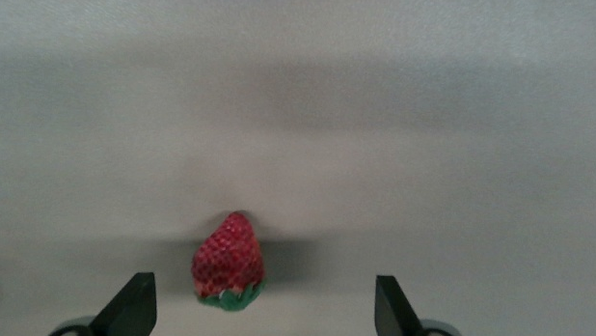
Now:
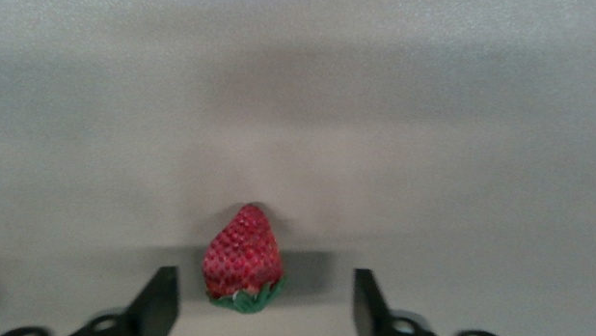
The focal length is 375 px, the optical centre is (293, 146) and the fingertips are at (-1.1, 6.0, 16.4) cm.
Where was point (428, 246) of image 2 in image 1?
[410, 242]
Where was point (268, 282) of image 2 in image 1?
[252, 282]
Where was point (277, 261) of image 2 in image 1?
[259, 263]
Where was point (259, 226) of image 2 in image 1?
[244, 232]
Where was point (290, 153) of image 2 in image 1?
[281, 157]
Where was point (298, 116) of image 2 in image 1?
[291, 124]
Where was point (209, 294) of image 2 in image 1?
[197, 294]
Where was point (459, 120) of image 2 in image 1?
[447, 129]
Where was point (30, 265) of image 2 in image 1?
[27, 264]
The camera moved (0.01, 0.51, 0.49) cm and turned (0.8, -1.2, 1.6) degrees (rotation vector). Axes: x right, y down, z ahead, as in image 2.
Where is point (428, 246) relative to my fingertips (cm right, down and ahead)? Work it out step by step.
Match in image 1: (410, 242)
Lens distortion: small
Without the rotation = (410, 242) rotated by (-0.8, 1.2, -1.6) degrees = (422, 245)
Disparity in x = 422 - 428 = -6 px, too small to triangulate
Estimated depth ≈ 16.5 cm
Right of the camera = (x - centre x) × depth / focal length = (428 - 293) × 16.5 / 375 = 5.9 cm
Down from the camera = (y - centre y) × depth / focal length = (246 - 146) × 16.5 / 375 = 4.4 cm
From the fingertips = (right, down, depth) - fingertips = (5.9, 4.4, 16.5) - (-1.1, 6.0, 16.4) = (7.0, -1.6, 0.1) cm
Between the fingers? no
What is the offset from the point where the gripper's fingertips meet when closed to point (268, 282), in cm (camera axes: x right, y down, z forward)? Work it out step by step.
Match in image 1: (252, 282)
Lens distortion: small
Without the rotation = (252, 282) rotated by (-0.8, 1.2, -1.6) degrees = (264, 289)
Disparity in y = 289 - 282 = 7 px, too small to triangulate
Estimated depth ≈ 14.2 cm
Right of the camera = (x - centre x) × depth / focal length = (268 - 293) × 14.2 / 375 = -0.9 cm
Down from the camera = (y - centre y) × depth / focal length = (282 - 146) × 14.2 / 375 = 5.1 cm
From the fingertips = (right, down, depth) - fingertips = (-0.9, 5.1, 14.2) - (-1.1, 6.0, 16.4) = (0.2, -0.9, -2.2) cm
Between the fingers? maybe
